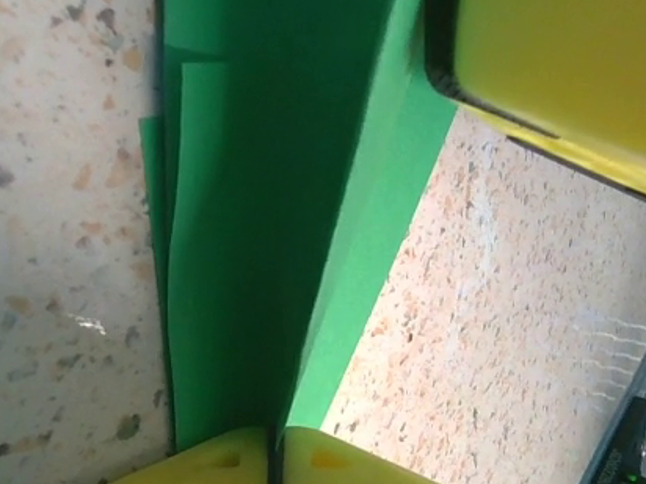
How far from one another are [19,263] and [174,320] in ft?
0.074

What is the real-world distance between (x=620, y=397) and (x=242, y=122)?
0.402 meters

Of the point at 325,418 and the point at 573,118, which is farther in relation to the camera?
the point at 325,418

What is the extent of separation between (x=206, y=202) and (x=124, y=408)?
28mm

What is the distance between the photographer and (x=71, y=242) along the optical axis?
6.6cm

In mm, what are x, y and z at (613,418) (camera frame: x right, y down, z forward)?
(181, 111, 398)

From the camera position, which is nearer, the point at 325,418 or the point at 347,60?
the point at 347,60

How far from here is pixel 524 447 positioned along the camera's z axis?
236 mm

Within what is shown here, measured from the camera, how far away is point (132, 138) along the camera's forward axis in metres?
0.070

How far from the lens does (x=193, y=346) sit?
8.1cm

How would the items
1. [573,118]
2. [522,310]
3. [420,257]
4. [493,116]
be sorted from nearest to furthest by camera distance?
[573,118] → [493,116] → [420,257] → [522,310]

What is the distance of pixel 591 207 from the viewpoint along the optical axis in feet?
0.860

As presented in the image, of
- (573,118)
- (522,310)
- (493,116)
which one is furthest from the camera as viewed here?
(522,310)

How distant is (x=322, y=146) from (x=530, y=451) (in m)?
0.208

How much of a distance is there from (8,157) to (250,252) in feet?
0.112

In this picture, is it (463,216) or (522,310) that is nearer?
(463,216)

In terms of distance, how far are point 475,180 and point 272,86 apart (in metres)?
0.092

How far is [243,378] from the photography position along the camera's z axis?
0.287ft

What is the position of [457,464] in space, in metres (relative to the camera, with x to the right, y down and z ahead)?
(0.038, 0.064, 0.179)

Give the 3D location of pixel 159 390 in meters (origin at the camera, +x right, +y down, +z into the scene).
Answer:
(-0.022, 0.020, 0.080)

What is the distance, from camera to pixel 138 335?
0.248ft

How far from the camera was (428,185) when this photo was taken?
0.135 metres

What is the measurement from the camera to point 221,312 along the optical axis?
83mm
